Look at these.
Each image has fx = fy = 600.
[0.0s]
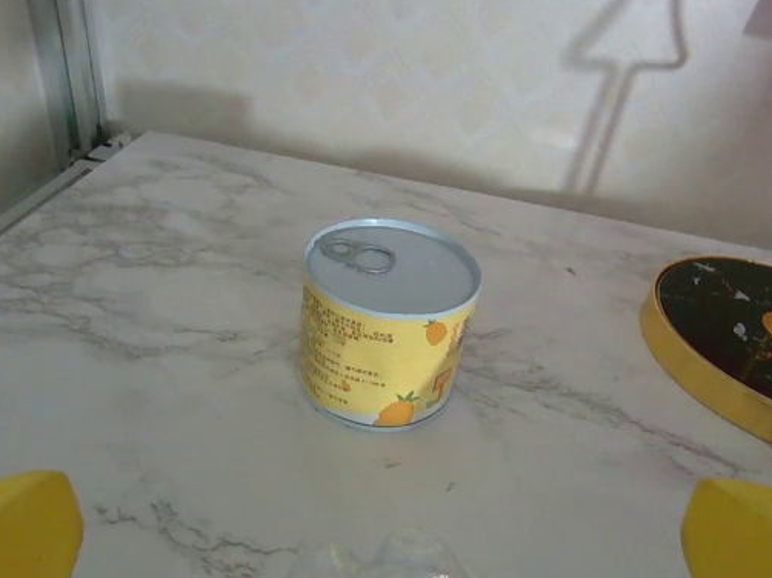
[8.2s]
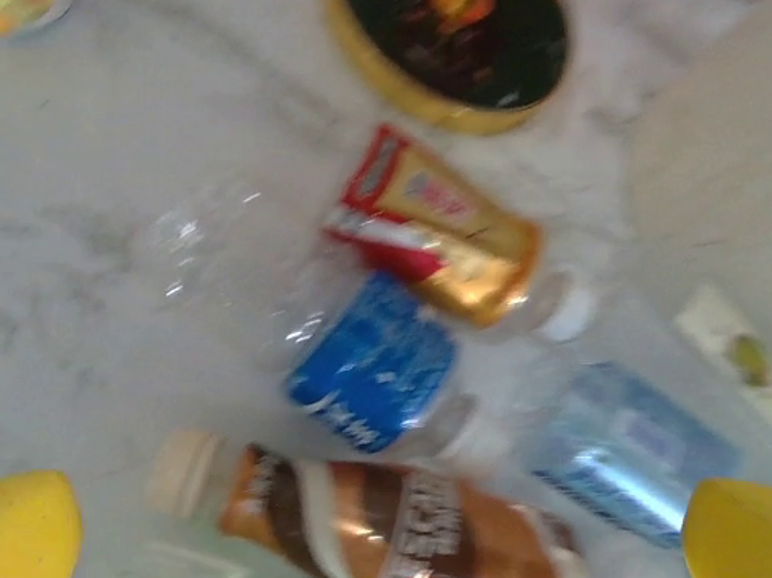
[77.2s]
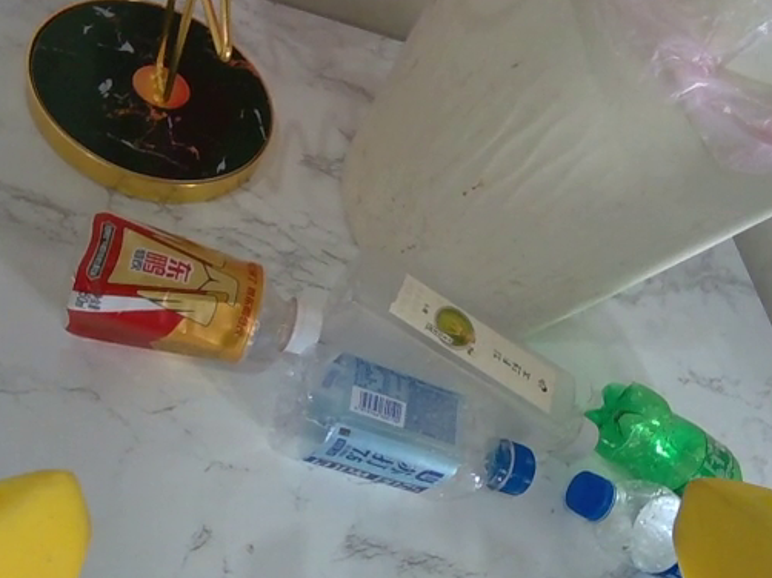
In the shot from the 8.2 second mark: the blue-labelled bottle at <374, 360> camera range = 21.8 cm
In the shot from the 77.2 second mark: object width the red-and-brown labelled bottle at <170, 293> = 5.6 cm
